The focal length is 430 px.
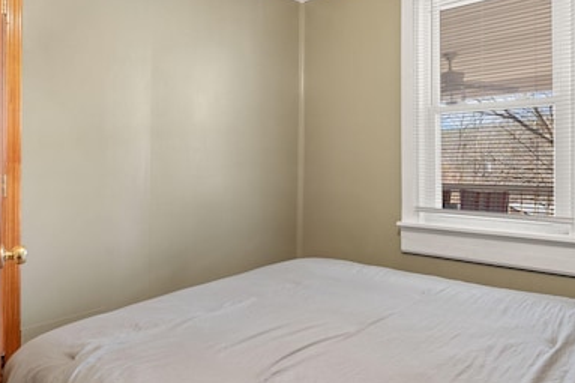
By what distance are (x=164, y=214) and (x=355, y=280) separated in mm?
1202

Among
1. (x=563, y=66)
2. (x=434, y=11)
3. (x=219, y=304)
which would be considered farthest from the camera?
(x=434, y=11)

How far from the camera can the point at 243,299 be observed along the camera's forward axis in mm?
1969

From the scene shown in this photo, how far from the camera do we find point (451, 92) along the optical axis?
2.72 m

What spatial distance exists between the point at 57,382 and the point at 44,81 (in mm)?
1444

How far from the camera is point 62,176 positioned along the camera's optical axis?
2197mm

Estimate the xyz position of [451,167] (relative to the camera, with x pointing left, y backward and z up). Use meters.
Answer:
(-1.05, -2.76, 0.16)

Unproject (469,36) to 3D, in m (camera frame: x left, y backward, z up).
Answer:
(-1.14, -2.63, 0.97)

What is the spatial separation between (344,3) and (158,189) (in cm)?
192

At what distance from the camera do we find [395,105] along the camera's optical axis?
2914 mm

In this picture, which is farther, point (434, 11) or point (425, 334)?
point (434, 11)

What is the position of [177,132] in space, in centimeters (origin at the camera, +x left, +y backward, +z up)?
(68, -269, 37)

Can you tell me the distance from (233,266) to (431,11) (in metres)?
2.19

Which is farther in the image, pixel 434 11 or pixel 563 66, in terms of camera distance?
pixel 434 11

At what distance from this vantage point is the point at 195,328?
5.31 feet

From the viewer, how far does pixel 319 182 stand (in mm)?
3406

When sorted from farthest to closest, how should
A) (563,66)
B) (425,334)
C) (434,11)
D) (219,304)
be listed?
(434,11), (563,66), (219,304), (425,334)

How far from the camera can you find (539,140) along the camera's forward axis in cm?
240

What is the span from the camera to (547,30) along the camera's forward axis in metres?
2.32

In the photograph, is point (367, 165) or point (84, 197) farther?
point (367, 165)

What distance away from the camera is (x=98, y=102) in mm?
2293

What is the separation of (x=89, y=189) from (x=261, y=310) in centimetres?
116

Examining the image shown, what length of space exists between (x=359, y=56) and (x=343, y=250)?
1.44 meters
